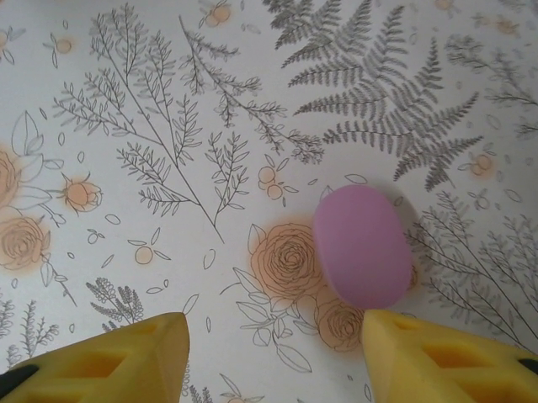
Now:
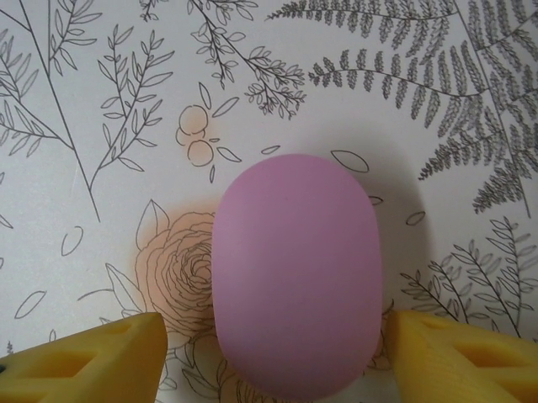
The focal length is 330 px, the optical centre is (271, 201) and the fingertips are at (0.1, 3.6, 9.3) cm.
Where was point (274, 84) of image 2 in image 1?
[305, 147]
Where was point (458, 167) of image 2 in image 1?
[411, 170]
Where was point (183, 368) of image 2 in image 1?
[294, 320]
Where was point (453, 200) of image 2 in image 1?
[414, 188]
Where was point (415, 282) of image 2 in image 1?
[408, 236]
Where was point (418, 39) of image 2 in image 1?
[373, 111]
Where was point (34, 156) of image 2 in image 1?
[177, 214]
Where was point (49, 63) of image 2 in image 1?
[176, 160]
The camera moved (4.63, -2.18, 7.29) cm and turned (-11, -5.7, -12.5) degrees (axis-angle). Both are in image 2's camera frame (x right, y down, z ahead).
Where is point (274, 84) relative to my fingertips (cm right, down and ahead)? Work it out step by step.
Match in image 1: (305, 147)
Lens distortion: small
With the camera's turn undone = (305, 147) rotated by (11, 5.7, 12.5) degrees = (360, 91)
Shift in x = 360 - 274 = 86 px
Pixels from centre = 360 - 271 = 89 px
Depth = (focal length * move right - pixels from centre * move ahead) / shift = (330 * 4.63 - 89 * 7.29) / 86 = (1527.9 - 648.81) / 86 = 879.09 / 86 = 10.2 cm
Right of the camera = (x - centre x) * depth / focal length = (274 - 271) * 10.2 / 330 = 0.1 cm
Down from the camera = (y - centre y) * depth / focal length = (84 - 201) * 10.2 / 330 = -3.6 cm
From the fingertips = (right, down, depth) - fingertips = (0.1, -3.6, 10.2) - (0.1, 3.6, 9.3) = (0.0, -7.2, 0.9) cm
Between the fingers? no
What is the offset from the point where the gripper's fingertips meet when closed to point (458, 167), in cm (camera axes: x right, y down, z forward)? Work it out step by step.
Match in image 1: (411, 170)
Lens distortion: small
With the camera's turn undone = (411, 170) rotated by (11, 5.7, 12.5) degrees = (467, 139)
Shift in y = 139 - 167 = -28 px
Pixels from centre = 139 - 201 = -62 px
Depth = (focal length * move down - pixels from centre * move ahead) / shift = (330 * (-2.18) - (-62) * 7.29) / (-28) = (-719.4 - (-451.98)) / (-28) = -267.42 / (-28) = 9.6 cm
Right of the camera = (x - centre x) * depth / focal length = (458 - 271) * 9.6 / 330 = 5.4 cm
Down from the camera = (y - centre y) * depth / focal length = (167 - 201) * 9.6 / 330 = -1.0 cm
From the fingertips = (right, down, depth) - fingertips = (5.4, -1.0, 9.6) - (0.1, 3.6, 9.3) = (5.3, -4.6, 0.3) cm
Between the fingers? no
